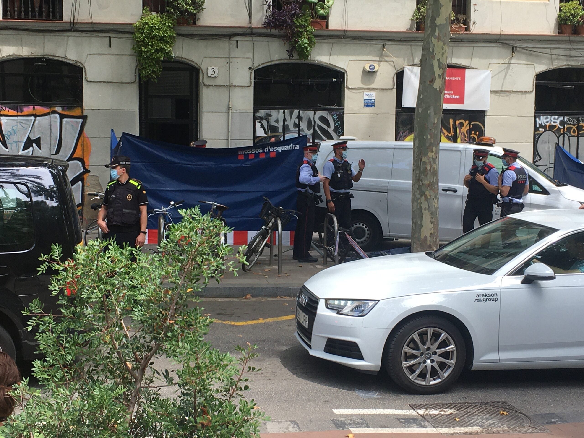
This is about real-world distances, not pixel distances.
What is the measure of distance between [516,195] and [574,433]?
689 centimetres

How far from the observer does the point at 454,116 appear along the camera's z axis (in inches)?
650

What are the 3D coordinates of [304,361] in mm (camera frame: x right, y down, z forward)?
(116, 1354, 6316)

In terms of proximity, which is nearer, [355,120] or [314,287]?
[314,287]

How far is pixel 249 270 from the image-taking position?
33.7ft

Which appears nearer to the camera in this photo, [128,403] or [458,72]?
[128,403]

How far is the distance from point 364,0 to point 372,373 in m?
12.3

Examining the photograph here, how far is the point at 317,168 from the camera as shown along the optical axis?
12312mm

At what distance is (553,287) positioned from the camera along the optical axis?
552 cm

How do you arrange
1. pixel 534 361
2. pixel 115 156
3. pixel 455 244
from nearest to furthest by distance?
pixel 534 361 < pixel 455 244 < pixel 115 156

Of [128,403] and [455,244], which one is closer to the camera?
[128,403]

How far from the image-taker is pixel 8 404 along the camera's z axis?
2.51 metres

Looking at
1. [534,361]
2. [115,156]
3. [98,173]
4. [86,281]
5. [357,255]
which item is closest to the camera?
[86,281]

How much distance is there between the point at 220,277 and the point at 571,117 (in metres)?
16.3

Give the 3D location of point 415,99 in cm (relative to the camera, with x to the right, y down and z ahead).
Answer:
(299, -292, 1622)

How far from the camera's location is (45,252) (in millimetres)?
5273

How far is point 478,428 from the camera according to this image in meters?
4.73

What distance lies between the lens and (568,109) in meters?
17.1

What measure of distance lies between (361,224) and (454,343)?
23.0 ft

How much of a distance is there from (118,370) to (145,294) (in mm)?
416

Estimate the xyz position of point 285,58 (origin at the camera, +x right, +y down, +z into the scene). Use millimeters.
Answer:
(-154, -3811, 15828)

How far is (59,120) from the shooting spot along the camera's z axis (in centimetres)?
1531

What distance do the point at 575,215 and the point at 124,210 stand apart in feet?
16.2
